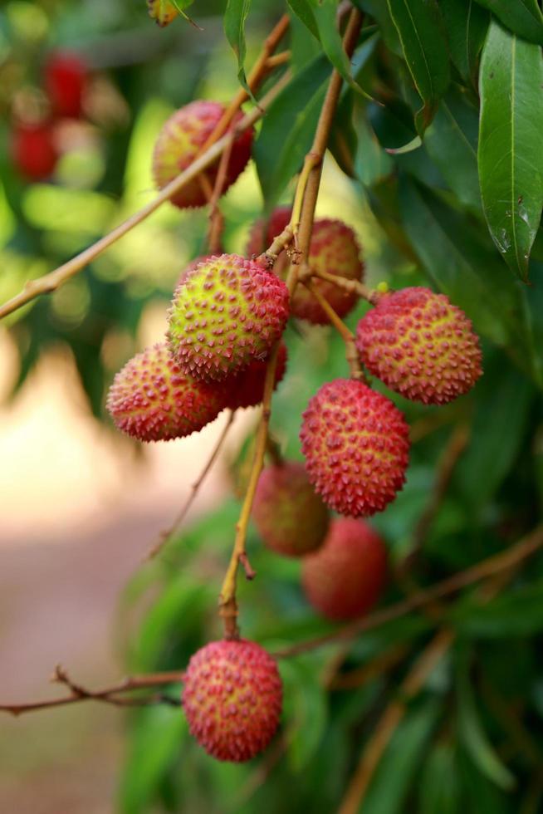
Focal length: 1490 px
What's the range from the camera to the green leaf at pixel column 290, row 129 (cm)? 41.7
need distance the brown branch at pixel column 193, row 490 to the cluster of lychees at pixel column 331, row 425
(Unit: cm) 5.1
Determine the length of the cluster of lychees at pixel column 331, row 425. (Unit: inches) 6.4
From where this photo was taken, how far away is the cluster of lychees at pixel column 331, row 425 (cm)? 37.6
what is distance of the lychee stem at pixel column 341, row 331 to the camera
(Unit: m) 0.385
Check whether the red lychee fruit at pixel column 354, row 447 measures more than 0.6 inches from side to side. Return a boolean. true
